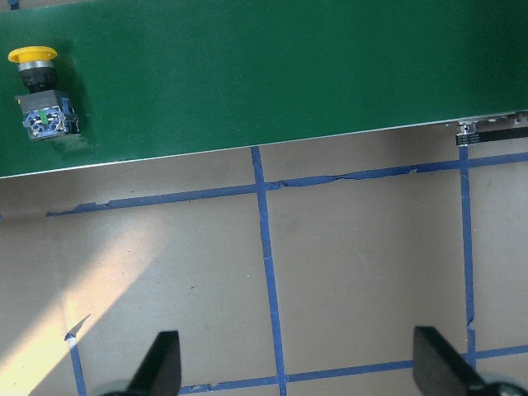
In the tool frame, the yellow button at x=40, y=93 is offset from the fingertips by 0.21 metres left, 0.13 metres up and 0.19 metres forward.
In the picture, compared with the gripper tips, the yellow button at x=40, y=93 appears higher.
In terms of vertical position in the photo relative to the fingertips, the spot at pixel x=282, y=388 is further down.
